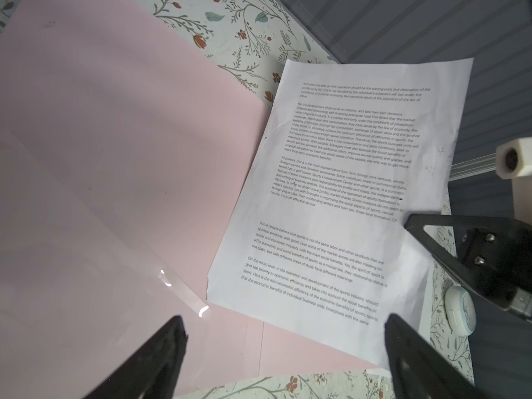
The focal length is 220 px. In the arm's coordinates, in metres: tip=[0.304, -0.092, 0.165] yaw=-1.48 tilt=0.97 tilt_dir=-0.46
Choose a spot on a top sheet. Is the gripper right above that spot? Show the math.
Top sheet: at (320, 265)
Where the gripper would land: (183, 302)
Error right in the image: about 0.116 m
Error up in the image: about 0.031 m
Image right, in the arm's axes = (cos(yaw), sin(yaw)) = (cos(-1.48), sin(-1.48)) = (0.091, -0.996)
Image up, in the arm's axes = (-sin(yaw), cos(yaw)) = (0.996, 0.091)
Move = error right * image right + error up * image up = 0.116 * (0.091, -0.996) + 0.031 * (0.996, 0.091) = (0.041, -0.113) m
New position = tip + move = (0.304, -0.092) + (0.041, -0.113) = (0.345, -0.205) m
Distance to move = sqrt(0.041^2 + (-0.113)^2) = 0.120 m
Lined up (within 0.02 m)? 0.120 >= 0.02, so no
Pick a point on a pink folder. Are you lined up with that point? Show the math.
Pink folder: at (114, 132)
Where the gripper would land: (183, 302)
Error right in the image: about -0.078 m
Error up in the image: about 0.138 m
Image right, in the arm's axes = (cos(yaw), sin(yaw)) = (cos(-1.48), sin(-1.48)) = (0.091, -0.996)
Image up, in the arm's axes = (-sin(yaw), cos(yaw)) = (0.996, 0.091)
Move = error right * image right + error up * image up = -0.078 * (0.091, -0.996) + 0.138 * (0.996, 0.091) = (0.130, 0.090) m
New position = tip + move = (0.304, -0.092) + (0.130, 0.090) = (0.434, -0.002) m
Distance to move = sqrt(0.130^2 + 0.090^2) = 0.158 m
Lined up (within 0.02 m)? 0.158 >= 0.02, so no
